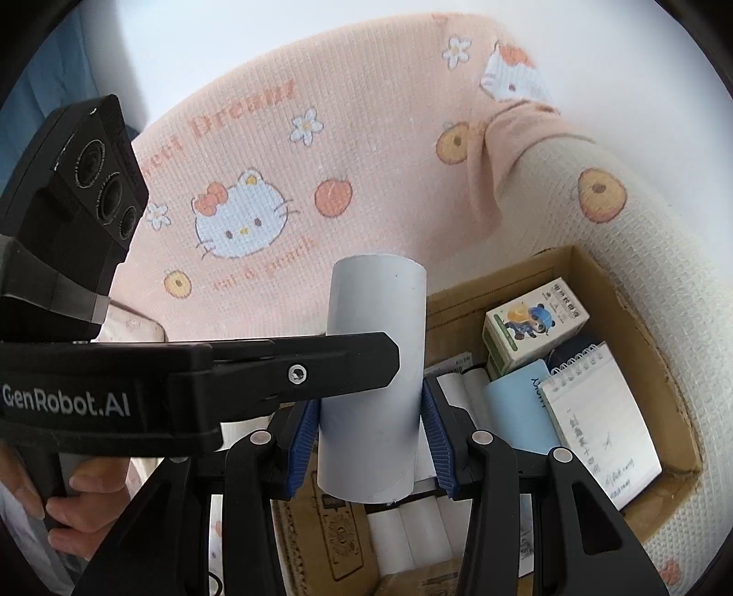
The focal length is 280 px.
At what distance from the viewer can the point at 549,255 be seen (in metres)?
0.200

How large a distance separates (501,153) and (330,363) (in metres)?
0.321

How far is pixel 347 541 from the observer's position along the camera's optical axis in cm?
17.5

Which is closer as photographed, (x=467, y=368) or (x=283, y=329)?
(x=467, y=368)

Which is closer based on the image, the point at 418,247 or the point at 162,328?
the point at 418,247

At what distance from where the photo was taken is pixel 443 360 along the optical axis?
0.270 meters

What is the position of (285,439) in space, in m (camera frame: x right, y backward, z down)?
(-0.025, -0.077, 0.040)

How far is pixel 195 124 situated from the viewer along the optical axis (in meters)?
0.289

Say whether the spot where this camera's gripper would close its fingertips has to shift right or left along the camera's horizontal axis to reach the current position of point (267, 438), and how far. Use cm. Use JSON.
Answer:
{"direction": "left", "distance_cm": 3.1}

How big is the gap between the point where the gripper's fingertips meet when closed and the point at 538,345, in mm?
138

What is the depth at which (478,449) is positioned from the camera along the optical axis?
0.233 ft

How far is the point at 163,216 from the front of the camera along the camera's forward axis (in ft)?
1.228

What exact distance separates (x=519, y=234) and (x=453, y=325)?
171 millimetres

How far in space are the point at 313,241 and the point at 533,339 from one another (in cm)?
37.4

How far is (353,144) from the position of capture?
359mm

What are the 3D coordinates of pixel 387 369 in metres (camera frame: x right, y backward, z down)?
(0.007, -0.096, 0.022)

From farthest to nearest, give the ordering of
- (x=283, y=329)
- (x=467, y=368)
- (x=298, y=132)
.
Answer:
(x=283, y=329), (x=298, y=132), (x=467, y=368)

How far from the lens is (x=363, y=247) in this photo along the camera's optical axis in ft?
1.504

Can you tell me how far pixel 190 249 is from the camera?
1.416 feet

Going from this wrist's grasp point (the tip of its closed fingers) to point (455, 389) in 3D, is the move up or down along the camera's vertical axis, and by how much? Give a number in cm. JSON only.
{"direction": "down", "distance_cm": 4.4}

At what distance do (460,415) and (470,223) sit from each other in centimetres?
37.7

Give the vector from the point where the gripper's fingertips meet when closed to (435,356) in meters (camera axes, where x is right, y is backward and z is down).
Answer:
(0.066, -0.137, 0.012)

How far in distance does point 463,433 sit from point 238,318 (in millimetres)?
515

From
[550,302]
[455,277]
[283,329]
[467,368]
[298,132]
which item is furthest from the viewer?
[283,329]

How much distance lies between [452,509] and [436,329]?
19.3 centimetres

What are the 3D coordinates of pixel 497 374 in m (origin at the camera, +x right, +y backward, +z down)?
(0.121, -0.234, 0.062)
